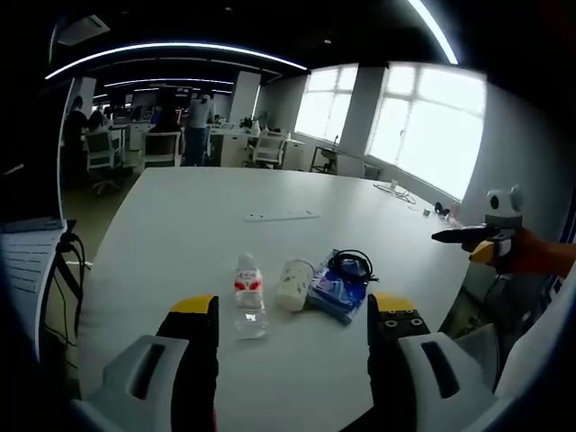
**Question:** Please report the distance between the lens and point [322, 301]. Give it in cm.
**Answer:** About 33 centimetres

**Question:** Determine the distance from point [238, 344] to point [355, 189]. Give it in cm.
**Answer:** About 117 centimetres

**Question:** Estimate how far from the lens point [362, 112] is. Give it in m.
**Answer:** About 2.79 metres

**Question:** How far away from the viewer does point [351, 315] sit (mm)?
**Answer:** About 317 millimetres

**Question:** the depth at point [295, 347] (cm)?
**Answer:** About 25 centimetres

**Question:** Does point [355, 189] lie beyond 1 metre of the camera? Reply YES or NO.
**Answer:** YES

